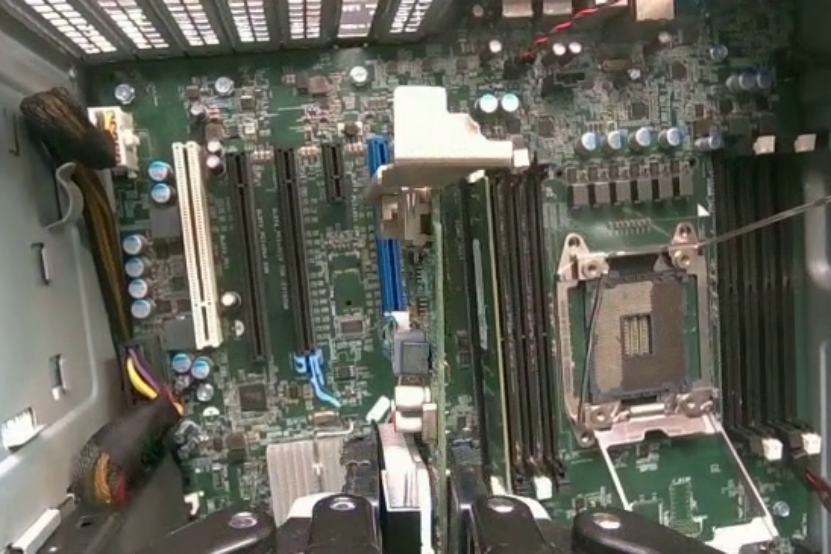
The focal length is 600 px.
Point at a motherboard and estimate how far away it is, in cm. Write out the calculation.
Position in the image: (554, 328)
Opposite edges: (130, 295), (802, 270)
Span in the image = sqrt((802 - 130)^2 + (295 - 270)^2) = 672 px
Physical span: about 31.6 cm
Depth = focal length * physical span / span in the image = 600 * 31.6 / 672 = 28.2 cm
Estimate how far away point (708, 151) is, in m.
0.283
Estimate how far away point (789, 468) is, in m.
0.293
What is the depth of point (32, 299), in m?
0.191
